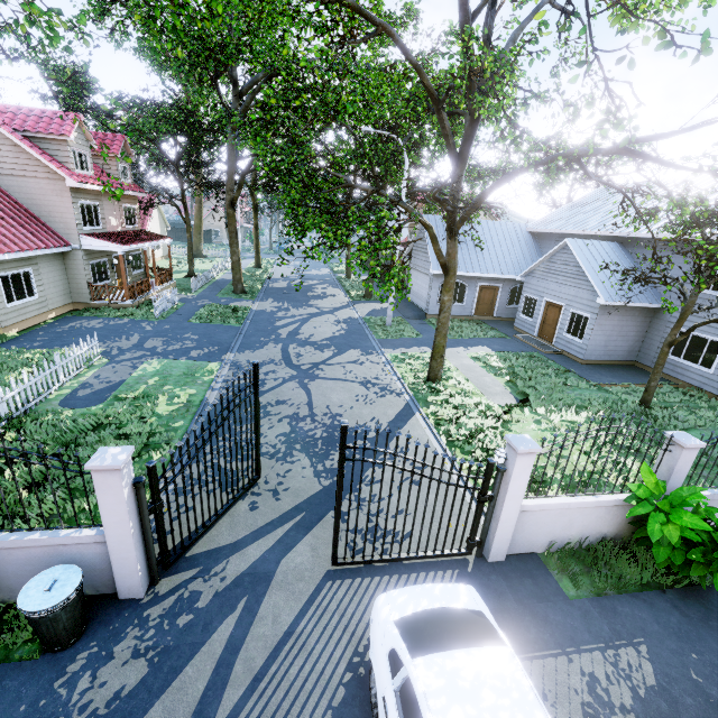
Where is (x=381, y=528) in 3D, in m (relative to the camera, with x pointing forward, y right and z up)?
(7.29, 0.47, -3.45)

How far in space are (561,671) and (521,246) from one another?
2449 centimetres

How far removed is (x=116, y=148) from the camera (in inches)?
850

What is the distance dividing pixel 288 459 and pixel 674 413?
13.7m

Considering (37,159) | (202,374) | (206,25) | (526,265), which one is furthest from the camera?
(526,265)

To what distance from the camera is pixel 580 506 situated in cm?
675

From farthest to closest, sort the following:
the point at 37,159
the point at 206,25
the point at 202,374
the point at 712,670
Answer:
the point at 37,159 → the point at 202,374 → the point at 206,25 → the point at 712,670

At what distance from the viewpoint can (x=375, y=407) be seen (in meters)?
12.1

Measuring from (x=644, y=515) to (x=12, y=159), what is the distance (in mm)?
26787

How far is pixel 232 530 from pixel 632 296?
665 inches

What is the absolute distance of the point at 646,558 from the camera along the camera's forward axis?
22.6 ft

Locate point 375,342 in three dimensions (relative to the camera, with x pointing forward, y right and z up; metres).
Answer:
(18.91, 0.86, 0.86)

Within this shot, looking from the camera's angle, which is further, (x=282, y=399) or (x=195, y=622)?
(x=282, y=399)

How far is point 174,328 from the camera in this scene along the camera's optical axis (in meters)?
18.0

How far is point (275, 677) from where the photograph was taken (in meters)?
4.80

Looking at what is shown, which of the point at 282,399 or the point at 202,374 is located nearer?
the point at 282,399

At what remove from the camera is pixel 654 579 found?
6699 millimetres

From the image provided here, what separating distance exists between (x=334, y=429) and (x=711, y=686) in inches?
330

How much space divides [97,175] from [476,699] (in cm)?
2660

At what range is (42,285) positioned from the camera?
17000 mm

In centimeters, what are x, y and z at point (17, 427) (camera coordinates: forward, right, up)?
(944, -898, -181)

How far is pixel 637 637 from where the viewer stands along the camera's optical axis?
566cm

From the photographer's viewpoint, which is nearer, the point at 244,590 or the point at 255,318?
the point at 244,590
